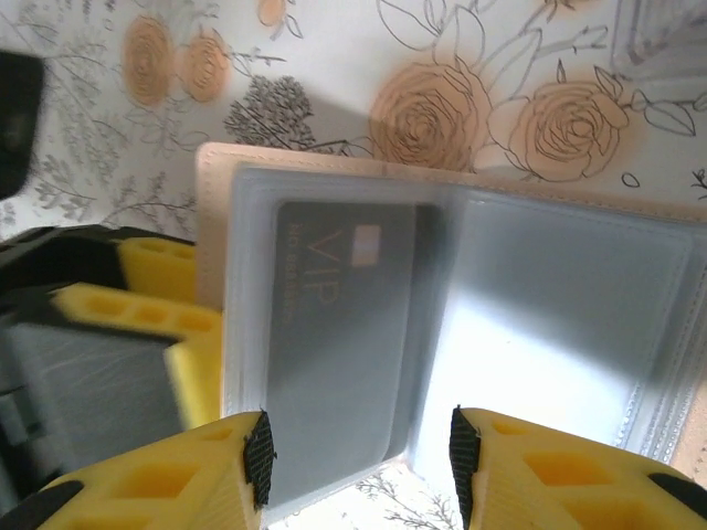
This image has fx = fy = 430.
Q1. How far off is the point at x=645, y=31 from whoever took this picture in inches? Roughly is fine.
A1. 4 inches

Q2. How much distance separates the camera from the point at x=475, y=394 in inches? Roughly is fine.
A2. 5 inches

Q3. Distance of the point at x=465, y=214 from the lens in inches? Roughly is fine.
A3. 5 inches

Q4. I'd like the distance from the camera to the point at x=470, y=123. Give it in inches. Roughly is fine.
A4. 5 inches

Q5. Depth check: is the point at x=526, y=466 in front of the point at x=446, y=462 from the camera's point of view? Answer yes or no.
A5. yes

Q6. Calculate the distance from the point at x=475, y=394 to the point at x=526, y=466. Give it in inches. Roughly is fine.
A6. 3 inches

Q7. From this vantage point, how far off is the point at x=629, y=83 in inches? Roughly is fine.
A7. 4 inches

